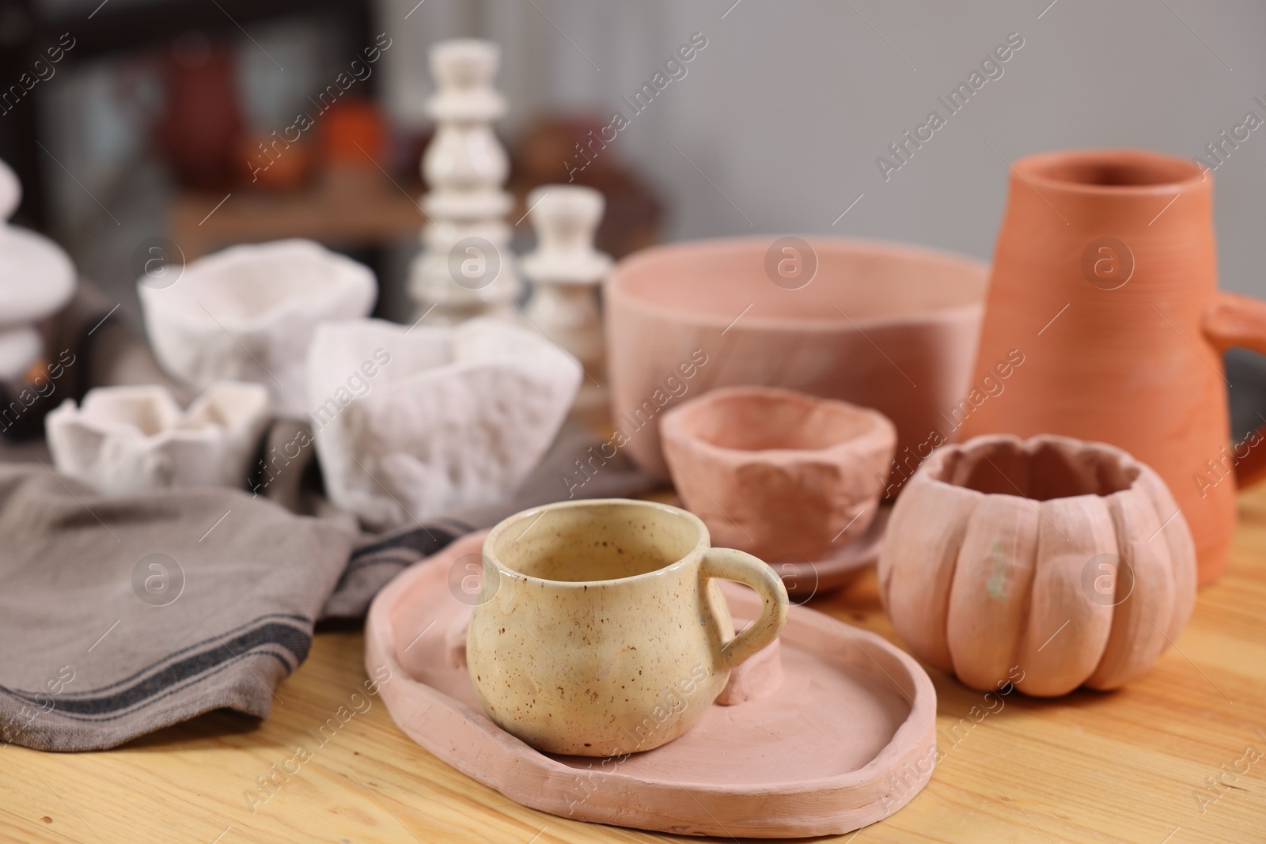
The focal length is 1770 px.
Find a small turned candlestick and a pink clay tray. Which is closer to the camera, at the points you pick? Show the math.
Small turned candlestick: at (465, 192), depth ≈ 106.6 cm
Pink clay tray: at (704, 776), depth ≈ 67.4 cm
Compare the depths: 67.4 < 106.6
Answer: pink clay tray
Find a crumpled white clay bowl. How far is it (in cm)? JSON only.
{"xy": [432, 413], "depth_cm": 83.6}
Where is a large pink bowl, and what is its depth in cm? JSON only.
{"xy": [794, 334], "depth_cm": 87.8}
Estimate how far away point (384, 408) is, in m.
0.823
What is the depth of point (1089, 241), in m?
0.793
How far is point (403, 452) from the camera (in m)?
0.845
